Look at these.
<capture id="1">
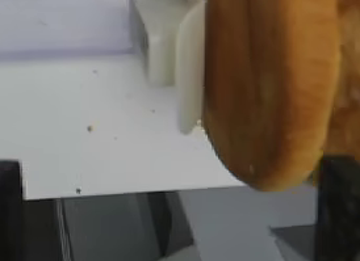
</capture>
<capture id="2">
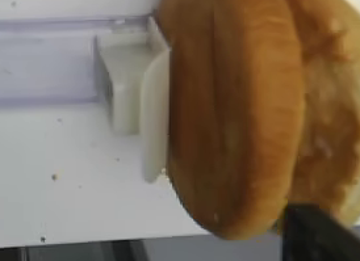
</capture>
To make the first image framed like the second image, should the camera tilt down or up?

Up.

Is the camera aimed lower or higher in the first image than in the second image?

Lower.

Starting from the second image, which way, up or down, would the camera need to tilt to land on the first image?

Down.

